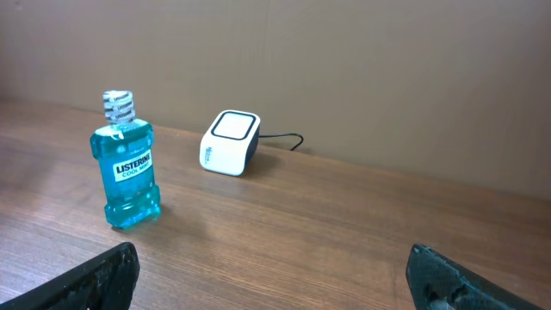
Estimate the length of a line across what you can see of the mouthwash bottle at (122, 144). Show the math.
Physical span ≈ 17.4 cm
Endpoints: (116, 90), (131, 226)
Span in pixels = √((131 − 116)² + (226 − 90)²) = 137 px
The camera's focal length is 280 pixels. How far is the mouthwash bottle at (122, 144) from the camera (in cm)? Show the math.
Distance = focal length × physical span / span in pixels = 280 × 17.4 / 137 = 35.6 cm
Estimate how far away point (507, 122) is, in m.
0.535
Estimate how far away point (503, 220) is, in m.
0.473
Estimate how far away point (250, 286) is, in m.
0.306
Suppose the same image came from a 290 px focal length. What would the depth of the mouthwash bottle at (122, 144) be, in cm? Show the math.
Distance = focal length × physical span / span in pixels = 290 × 17.4 / 137 = 36.8 cm
